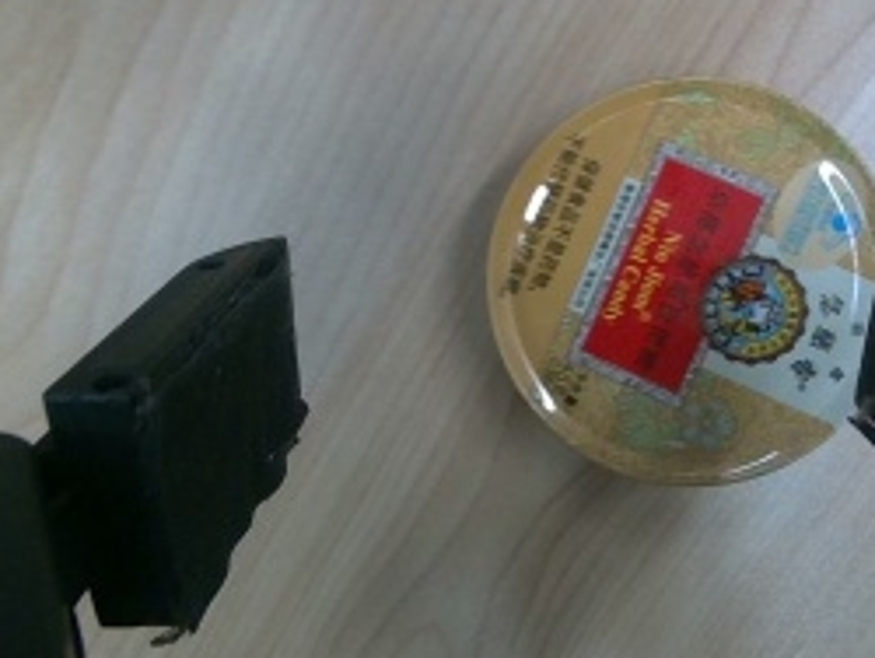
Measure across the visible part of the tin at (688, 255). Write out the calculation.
Physical size ≈ 6.9 cm
Edges: (634, 474), (732, 80)
Size in pixels = √((732 − 634)² + (474 − 80)²) = 406 px
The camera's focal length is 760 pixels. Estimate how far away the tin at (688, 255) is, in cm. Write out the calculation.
Depth = focal length × physical size / size in pixels = 760 × 6.9 / 406 = 12.9 cm
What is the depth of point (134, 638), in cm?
16.3
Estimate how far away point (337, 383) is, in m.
0.16
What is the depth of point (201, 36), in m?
0.16
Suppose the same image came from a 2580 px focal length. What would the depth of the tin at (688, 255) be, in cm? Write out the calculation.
Depth = focal length × physical size / size in pixels = 2580 × 6.9 / 406 = 43.8 cm
